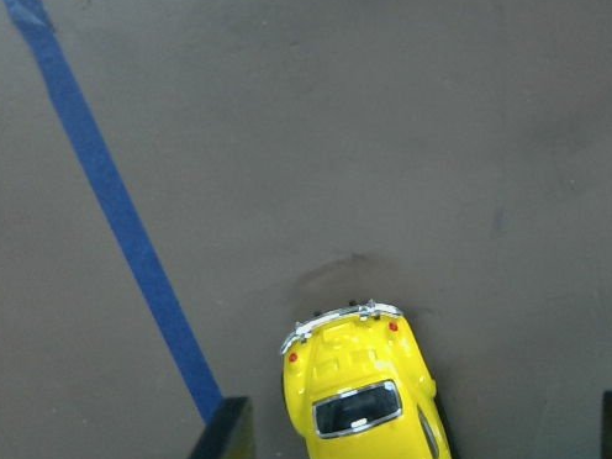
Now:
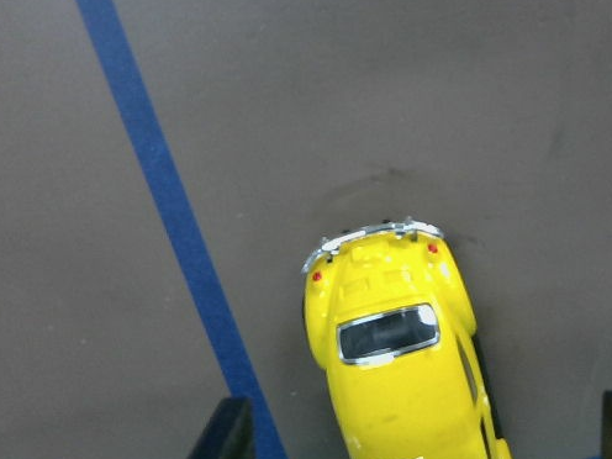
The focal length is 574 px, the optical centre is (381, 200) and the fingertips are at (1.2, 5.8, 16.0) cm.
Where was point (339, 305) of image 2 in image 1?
[314, 384]
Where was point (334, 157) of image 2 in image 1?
[303, 246]
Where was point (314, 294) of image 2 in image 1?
[291, 373]
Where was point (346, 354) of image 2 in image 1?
[321, 430]
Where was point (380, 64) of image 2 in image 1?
[339, 165]
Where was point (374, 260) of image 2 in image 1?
[343, 342]
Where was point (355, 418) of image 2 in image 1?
out of view
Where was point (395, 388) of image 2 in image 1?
[366, 457]
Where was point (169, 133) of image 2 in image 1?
[154, 235]
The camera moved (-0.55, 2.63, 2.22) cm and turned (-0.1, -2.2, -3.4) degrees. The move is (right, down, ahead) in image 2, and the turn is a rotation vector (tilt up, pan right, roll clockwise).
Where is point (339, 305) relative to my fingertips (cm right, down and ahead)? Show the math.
In image 1: (314, 384)
Lens distortion: small
Corrected for the turn = (314, 384) rotated by (0.1, 2.2, 3.4) degrees = (326, 379)
Shift in y = 379 - 305 = 74 px
Pixels from centre = 379 - 200 = 179 px
Depth = (focal length * move down - pixels from centre * move ahead) / shift = (574 * 2.63 - 179 * 2.22) / 74 = (1509.62 - 397.38) / 74 = 1112.24 / 74 = 15.0 cm
Right of the camera = (x - centre x) * depth / focal length = (339 - 381) * 15.0 / 574 = -1.1 cm
Down from the camera = (y - centre y) * depth / focal length = (305 - 200) * 15.0 / 574 = 2.7 cm
From the fingertips = (right, down, depth) - fingertips = (-1.1, 2.7, 15.0) - (1.2, 5.8, 16.0) = (-2.3, -3.1, -1.0) cm
Is that point where the fingertips would close? no
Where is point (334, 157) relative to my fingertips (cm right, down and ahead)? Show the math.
In image 1: (303, 246)
Lens distortion: small
Corrected for the turn = (303, 246) rotated by (0.1, 2.2, 3.4) degrees = (323, 241)
Shift in y = 241 - 157 = 84 px
Pixels from centre = 241 - 200 = 41 px
Depth = (focal length * move down - pixels from centre * move ahead) / shift = (574 * 2.63 - 41 * 2.22) / 84 = (1509.62 - 91.02) / 84 = 1418.6 / 84 = 16.9 cm
Right of the camera = (x - centre x) * depth / focal length = (334 - 381) * 16.9 / 574 = -1.4 cm
Down from the camera = (y - centre y) * depth / focal length = (157 - 200) * 16.9 / 574 = -1.3 cm
From the fingertips = (right, down, depth) - fingertips = (-1.4, -1.3, 16.9) - (1.2, 5.8, 16.0) = (-2.6, -7.1, 0.9) cm
Is that point where the fingertips would close? no
